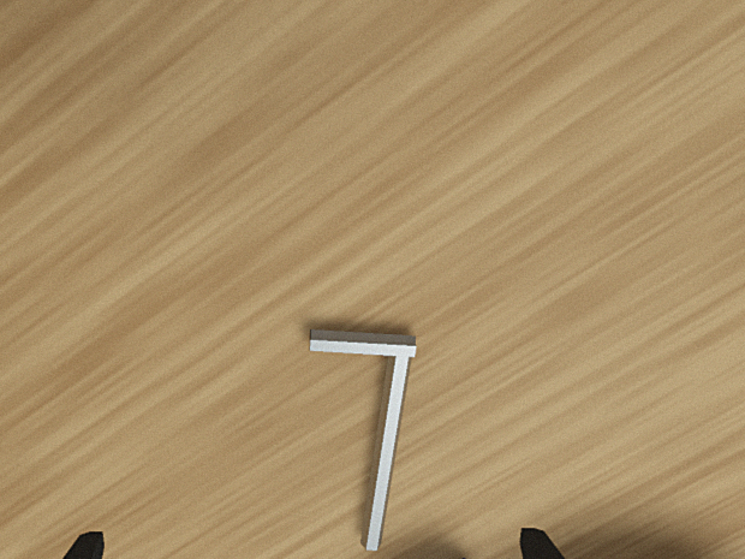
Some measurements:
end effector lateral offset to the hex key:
right: 1.0 in
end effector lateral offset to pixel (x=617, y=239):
right: 3.5 in
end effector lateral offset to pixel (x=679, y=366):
right: 4.6 in
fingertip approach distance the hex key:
3.6 in
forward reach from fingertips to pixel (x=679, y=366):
4.0 in
